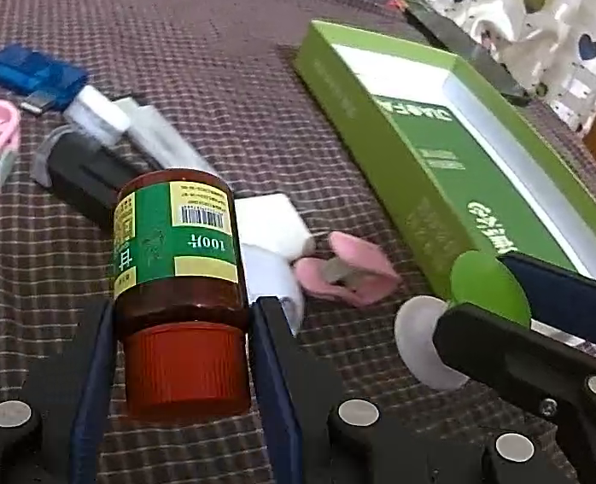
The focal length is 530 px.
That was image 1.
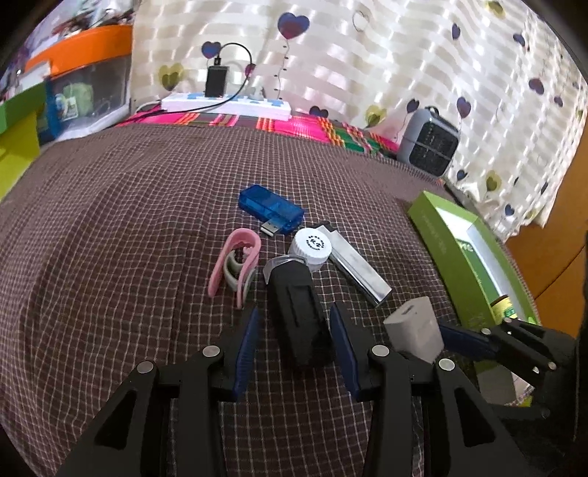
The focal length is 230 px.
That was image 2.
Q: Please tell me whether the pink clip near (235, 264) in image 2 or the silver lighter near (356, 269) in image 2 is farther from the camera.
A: Of the pink clip near (235, 264) in image 2 and the silver lighter near (356, 269) in image 2, the one sitting further away is the silver lighter.
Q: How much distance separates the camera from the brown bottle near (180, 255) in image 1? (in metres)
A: In camera coordinates, the brown bottle near (180, 255) in image 1 has a depth of 0.110 m.
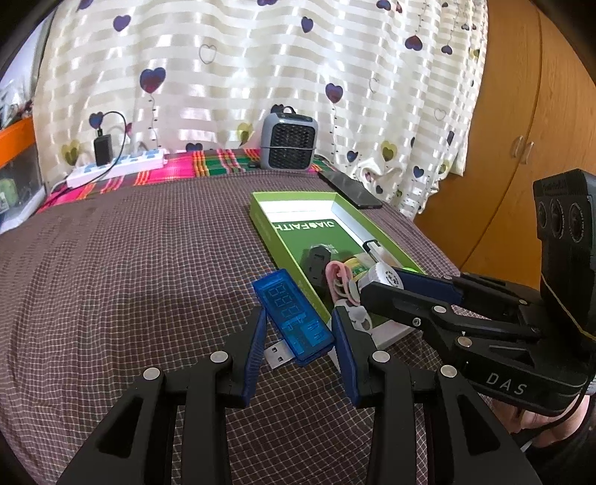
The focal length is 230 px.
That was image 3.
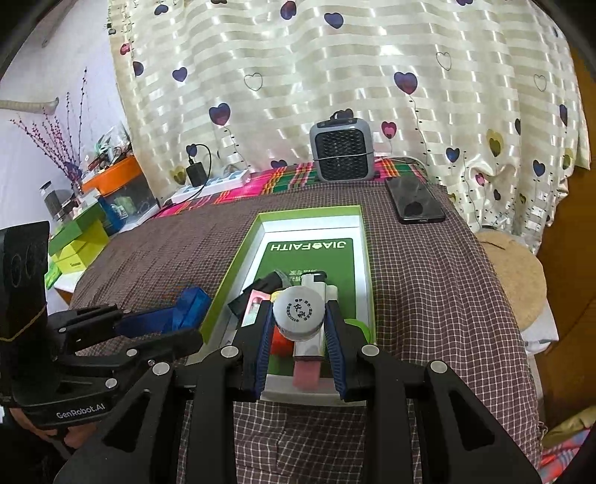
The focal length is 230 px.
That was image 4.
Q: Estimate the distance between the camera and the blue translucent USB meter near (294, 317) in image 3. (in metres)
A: In camera coordinates, the blue translucent USB meter near (294, 317) in image 3 has a depth of 0.112 m.
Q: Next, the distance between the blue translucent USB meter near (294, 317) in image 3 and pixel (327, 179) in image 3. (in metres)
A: Taking depth into account, the blue translucent USB meter near (294, 317) in image 3 and pixel (327, 179) in image 3 are 0.419 m apart.
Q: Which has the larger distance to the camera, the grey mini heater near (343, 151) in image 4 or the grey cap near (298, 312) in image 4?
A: Measured from the camera, the farther of the grey mini heater near (343, 151) in image 4 and the grey cap near (298, 312) in image 4 is the grey mini heater.
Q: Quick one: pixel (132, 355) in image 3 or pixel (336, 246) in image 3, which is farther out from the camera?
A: Between pixel (336, 246) in image 3 and pixel (132, 355) in image 3, the object deeper in the scene is pixel (336, 246) in image 3.
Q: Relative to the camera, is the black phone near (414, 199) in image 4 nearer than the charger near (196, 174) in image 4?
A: Yes.
